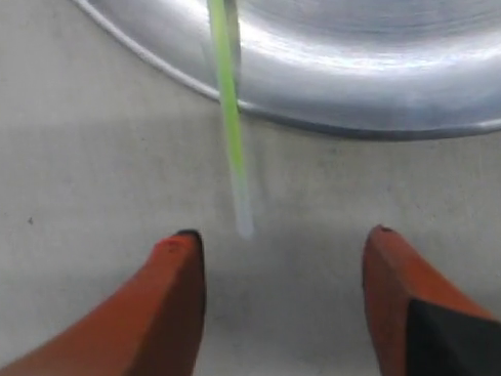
<question>How far left or right of the fingertips is the plate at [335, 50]?</question>
<answer>1.5 cm to the right</answer>
<question>Determine if the end effector, advanced 6 cm along its pointing direction, would still be short of the plate. Reply YES or NO.</question>
<answer>NO</answer>
